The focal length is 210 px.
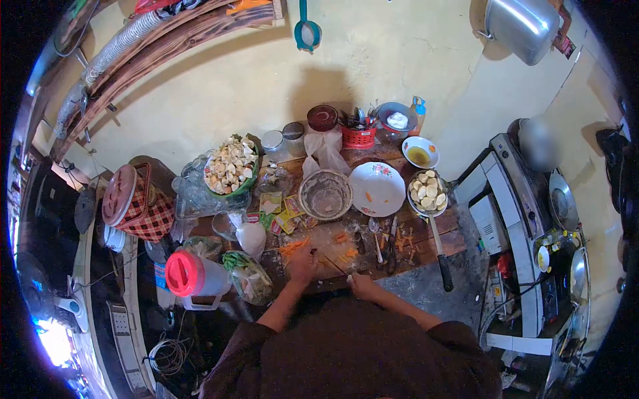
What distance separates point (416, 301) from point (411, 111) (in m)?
1.259

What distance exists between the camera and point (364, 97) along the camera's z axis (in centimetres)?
69.8

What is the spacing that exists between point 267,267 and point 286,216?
19.5cm

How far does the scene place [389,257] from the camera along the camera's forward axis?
0.632m

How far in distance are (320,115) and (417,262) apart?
0.596 meters

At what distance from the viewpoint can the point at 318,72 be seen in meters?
0.580

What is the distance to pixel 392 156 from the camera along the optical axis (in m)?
0.818

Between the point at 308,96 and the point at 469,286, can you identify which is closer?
the point at 308,96

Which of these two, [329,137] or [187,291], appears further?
[329,137]

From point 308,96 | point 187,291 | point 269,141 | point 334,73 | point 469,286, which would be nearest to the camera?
point 187,291

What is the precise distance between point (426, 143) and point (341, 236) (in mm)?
531

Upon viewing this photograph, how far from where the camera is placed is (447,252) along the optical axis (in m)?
0.652

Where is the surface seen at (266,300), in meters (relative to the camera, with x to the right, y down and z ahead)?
(-0.170, 0.314, 0.537)

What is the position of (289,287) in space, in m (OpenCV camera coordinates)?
(-0.089, 0.246, 0.500)

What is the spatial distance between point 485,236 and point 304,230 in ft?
5.300

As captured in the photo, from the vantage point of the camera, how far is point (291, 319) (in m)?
0.466

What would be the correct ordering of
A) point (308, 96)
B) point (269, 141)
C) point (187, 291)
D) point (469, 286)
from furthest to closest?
point (469, 286)
point (269, 141)
point (308, 96)
point (187, 291)

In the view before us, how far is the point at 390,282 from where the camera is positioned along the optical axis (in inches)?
51.50

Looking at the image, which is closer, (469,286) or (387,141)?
(387,141)

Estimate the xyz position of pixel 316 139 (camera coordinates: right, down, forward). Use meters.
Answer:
(-0.022, -0.169, 0.616)

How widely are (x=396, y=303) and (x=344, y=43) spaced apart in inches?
29.31

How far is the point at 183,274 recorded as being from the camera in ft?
1.376

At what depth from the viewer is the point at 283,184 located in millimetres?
767
